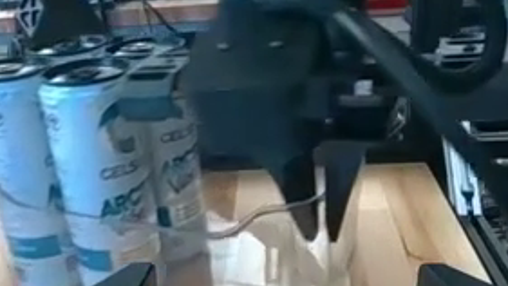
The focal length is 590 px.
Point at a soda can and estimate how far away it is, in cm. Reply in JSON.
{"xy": [96, 140], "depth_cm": 29.0}
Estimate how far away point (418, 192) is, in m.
0.511
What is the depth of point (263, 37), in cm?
20.6
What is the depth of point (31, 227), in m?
0.329
